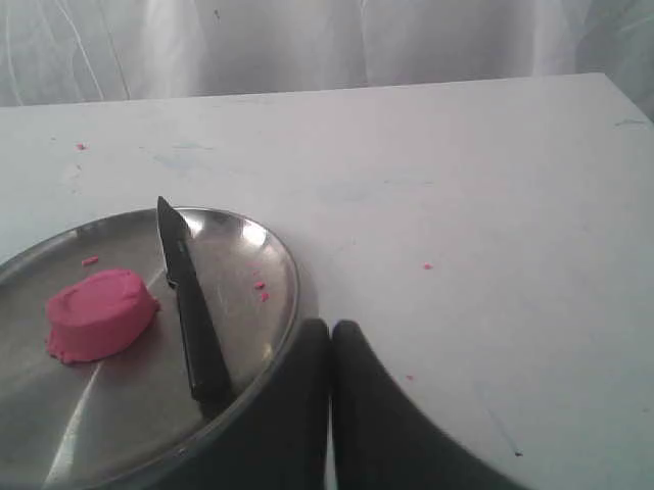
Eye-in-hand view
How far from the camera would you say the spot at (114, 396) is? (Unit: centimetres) About 31.0 cm from the camera.
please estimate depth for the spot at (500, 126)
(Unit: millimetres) Maybe 553 mm.
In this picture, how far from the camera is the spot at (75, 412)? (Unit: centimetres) That's 30.0 cm.
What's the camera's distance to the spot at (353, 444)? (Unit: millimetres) Approximately 66 mm.
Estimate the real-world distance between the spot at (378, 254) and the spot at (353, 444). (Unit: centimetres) Around 33.2 cm.
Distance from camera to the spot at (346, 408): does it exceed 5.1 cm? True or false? true
